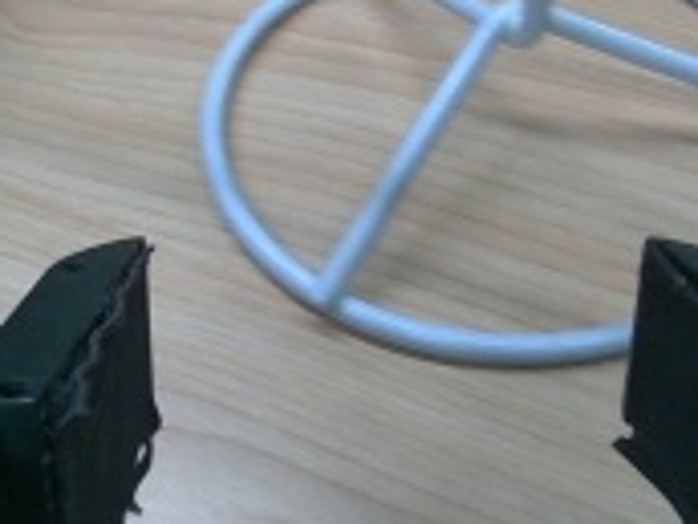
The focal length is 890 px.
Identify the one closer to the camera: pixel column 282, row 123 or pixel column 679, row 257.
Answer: pixel column 679, row 257
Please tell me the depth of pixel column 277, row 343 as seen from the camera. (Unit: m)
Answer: 0.170
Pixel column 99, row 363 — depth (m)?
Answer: 0.080
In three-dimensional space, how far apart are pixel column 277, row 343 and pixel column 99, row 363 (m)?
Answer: 0.090
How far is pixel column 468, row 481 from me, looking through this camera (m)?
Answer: 0.151
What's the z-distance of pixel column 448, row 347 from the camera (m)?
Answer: 0.164
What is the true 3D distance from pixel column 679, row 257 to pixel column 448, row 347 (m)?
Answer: 0.072
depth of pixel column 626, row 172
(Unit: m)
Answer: 0.191
